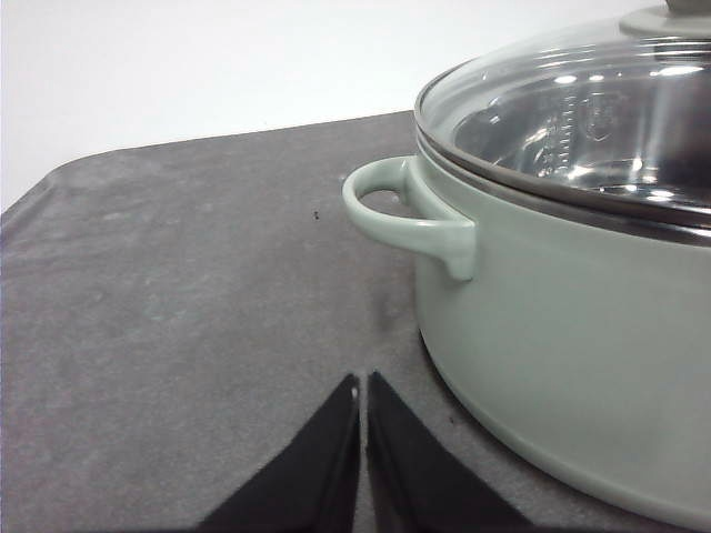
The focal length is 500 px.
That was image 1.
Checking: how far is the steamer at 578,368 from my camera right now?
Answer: The steamer at 578,368 is at a depth of 166 millimeters.
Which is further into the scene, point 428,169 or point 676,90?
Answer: Given point 428,169 and point 676,90, the farther one from the lens is point 676,90.
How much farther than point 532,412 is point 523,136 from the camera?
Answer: The offset in depth of point 523,136 relative to point 532,412 is 108 millimeters.
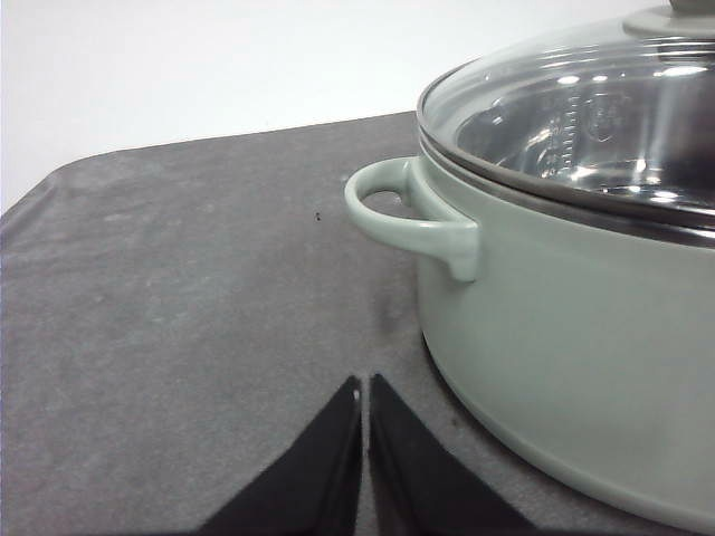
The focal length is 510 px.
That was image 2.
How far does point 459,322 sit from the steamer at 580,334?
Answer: The distance of the steamer at 580,334 from point 459,322 is about 58 millimeters.
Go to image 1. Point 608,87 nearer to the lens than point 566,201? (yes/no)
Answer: No
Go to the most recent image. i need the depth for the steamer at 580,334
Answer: The steamer at 580,334 sits 160 millimeters from the camera.
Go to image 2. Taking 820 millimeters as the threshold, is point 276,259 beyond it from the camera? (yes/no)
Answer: No
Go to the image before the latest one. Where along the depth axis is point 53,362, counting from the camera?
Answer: In camera coordinates, point 53,362 has a depth of 334 millimeters.
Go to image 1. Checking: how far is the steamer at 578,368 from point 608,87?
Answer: Measured in 3D, the distance from the steamer at 578,368 to point 608,87 is 216 millimeters.
